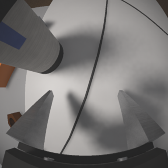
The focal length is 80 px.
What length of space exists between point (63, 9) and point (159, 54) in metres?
0.205

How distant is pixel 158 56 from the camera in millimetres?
94

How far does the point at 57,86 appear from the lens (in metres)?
0.112

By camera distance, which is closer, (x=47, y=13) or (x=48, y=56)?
(x=48, y=56)

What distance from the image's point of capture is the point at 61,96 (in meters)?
0.111

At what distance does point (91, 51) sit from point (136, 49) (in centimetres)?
6.9

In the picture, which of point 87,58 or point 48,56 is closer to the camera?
point 48,56

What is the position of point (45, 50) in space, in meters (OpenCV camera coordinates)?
(-0.038, -0.033, 0.071)

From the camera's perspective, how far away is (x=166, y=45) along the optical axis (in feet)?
0.296

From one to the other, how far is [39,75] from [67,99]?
58mm

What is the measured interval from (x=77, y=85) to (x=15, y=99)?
0.441 ft

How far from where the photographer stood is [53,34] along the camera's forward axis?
0.386ft

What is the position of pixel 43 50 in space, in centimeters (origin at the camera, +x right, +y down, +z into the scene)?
(-3.9, -3.2, 6.8)

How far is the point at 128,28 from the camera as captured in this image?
102 mm

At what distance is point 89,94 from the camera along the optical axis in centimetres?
10.6

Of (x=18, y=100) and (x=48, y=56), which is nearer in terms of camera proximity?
(x=48, y=56)

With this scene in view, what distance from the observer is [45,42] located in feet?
0.216
